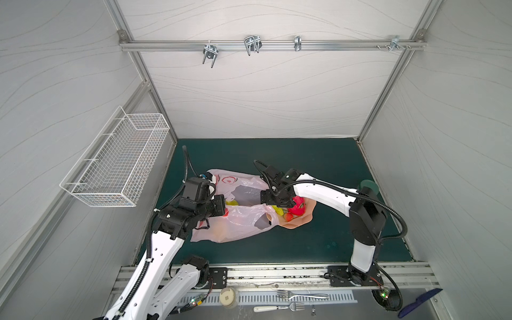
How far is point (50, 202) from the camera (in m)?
0.524
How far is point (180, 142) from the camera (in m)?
1.249
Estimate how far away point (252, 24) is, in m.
0.788
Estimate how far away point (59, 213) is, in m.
0.518
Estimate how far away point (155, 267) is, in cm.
41.6
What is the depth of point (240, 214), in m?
0.725
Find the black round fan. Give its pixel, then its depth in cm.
(388, 299), 73.3 cm
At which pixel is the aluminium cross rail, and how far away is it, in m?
(124, 44), 0.787 m
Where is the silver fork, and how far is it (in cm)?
(284, 294), 71.2 cm
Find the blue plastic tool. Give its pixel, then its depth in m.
(419, 300), 0.703 m
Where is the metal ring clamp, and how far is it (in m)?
(298, 46), 0.802 m
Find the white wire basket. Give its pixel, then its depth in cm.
(115, 168), 70.0 cm
